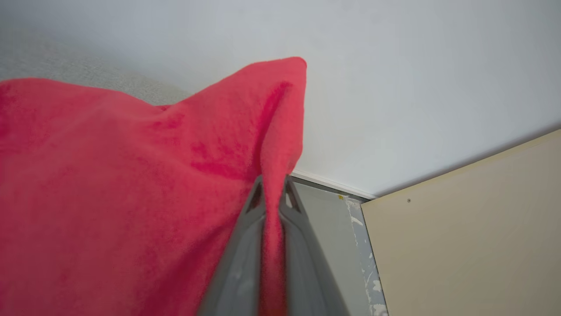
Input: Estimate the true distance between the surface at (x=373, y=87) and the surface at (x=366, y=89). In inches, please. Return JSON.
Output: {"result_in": 0.5}
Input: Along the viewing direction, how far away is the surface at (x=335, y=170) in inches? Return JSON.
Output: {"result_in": 25.4}
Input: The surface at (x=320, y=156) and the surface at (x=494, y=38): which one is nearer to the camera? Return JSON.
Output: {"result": "surface at (x=494, y=38)"}
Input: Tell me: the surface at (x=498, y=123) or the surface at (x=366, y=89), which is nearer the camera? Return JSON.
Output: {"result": "surface at (x=366, y=89)"}
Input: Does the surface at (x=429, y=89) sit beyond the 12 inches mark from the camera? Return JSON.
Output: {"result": true}
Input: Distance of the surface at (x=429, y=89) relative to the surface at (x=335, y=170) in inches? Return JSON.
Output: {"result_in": 12.0}
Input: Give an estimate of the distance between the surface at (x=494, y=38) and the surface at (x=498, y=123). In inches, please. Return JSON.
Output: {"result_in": 10.6}
